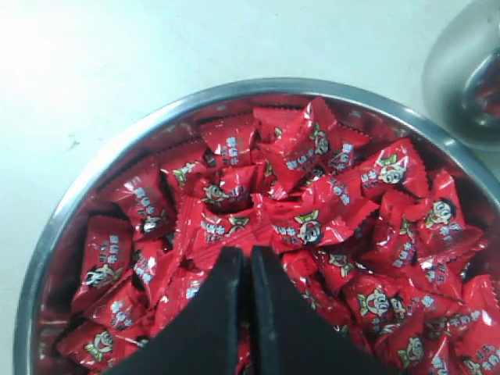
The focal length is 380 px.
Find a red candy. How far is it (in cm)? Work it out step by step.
Location: (108, 240)
Edge pixels: (97, 299), (114, 218)
Size in the image = √((114 - 97)² + (299 - 218)²) = 83 px
Real size ≈ 3.9 cm
Distance = focal length · real size / size in the image = 380 · 3.9 / 83 = 17.9 cm
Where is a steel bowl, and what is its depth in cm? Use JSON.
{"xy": [52, 273], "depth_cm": 17.5}
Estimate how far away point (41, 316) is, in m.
0.17
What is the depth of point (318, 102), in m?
0.18
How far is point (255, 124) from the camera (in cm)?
18.7
